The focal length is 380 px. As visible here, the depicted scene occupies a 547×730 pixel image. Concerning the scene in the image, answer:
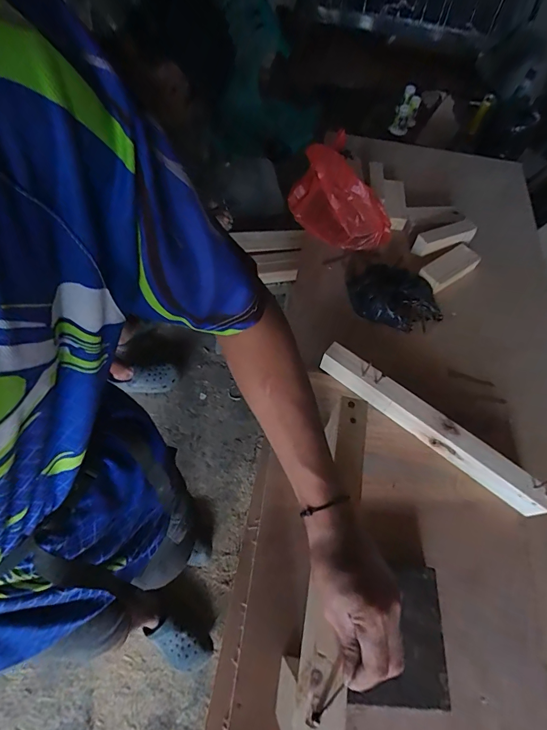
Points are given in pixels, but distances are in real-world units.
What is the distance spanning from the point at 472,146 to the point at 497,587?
5.321 ft

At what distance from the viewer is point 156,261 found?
269mm

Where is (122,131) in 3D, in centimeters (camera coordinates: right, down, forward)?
(-8.3, -12.8, 20.6)

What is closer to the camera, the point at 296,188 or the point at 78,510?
the point at 78,510

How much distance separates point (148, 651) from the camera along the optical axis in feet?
3.785

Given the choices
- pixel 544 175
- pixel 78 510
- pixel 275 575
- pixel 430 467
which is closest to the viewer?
pixel 78 510

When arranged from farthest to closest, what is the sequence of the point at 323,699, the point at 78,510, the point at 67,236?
the point at 78,510
the point at 323,699
the point at 67,236

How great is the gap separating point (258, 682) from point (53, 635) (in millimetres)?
267

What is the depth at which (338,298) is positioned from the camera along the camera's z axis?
83.7 cm

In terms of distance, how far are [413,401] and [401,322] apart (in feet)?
0.667

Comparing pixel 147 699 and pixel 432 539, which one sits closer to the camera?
pixel 432 539

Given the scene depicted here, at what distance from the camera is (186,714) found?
1.080 m

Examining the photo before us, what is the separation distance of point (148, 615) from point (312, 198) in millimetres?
1204

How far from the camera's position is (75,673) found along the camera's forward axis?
1.117 metres

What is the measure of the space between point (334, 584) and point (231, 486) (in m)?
1.127

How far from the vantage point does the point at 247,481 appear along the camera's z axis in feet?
4.659

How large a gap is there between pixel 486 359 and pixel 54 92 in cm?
78.5

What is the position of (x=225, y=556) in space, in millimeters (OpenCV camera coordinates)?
(-165, 658, 1290)

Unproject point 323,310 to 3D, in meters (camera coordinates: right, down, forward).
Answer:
(0.115, -0.124, 0.857)

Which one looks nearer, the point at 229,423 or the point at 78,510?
the point at 78,510

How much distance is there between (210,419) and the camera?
1.533 meters

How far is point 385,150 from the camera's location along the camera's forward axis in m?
1.040

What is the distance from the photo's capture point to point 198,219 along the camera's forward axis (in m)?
0.273
